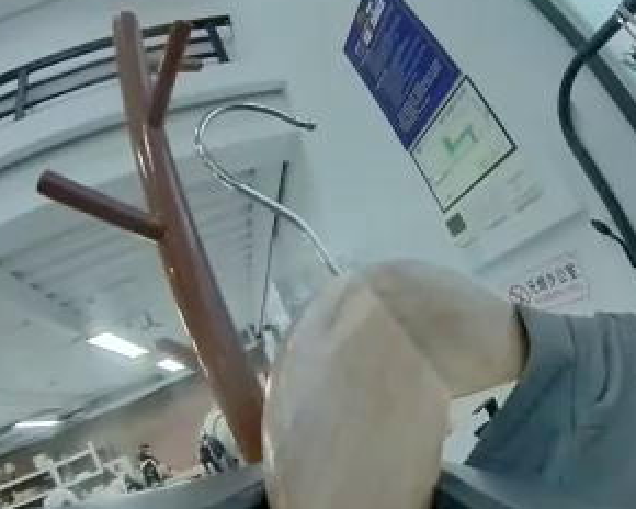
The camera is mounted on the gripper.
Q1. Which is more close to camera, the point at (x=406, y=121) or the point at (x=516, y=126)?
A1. The point at (x=516, y=126).

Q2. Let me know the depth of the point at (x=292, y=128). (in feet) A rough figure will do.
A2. Approximately 5 feet.

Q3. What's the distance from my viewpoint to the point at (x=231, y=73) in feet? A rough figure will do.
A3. Approximately 5 feet.

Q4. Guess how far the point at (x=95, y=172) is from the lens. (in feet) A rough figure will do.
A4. Approximately 5 feet.

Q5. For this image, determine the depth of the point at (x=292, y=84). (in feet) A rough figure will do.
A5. Approximately 5 feet.

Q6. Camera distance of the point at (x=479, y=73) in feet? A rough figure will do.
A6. Approximately 2 feet.

